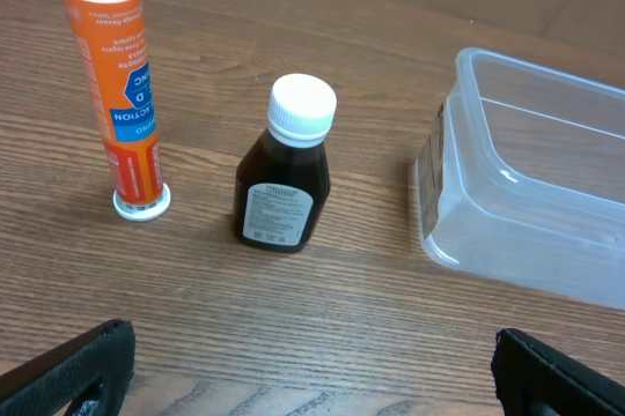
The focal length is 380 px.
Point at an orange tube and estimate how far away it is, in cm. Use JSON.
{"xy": [107, 21], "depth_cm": 13.9}
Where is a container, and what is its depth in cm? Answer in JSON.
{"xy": [549, 162], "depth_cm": 32.3}
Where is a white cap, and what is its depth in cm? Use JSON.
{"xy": [302, 105], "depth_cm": 16.0}
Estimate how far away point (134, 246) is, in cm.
22.3
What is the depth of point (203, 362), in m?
0.194
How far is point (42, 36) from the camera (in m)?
0.320
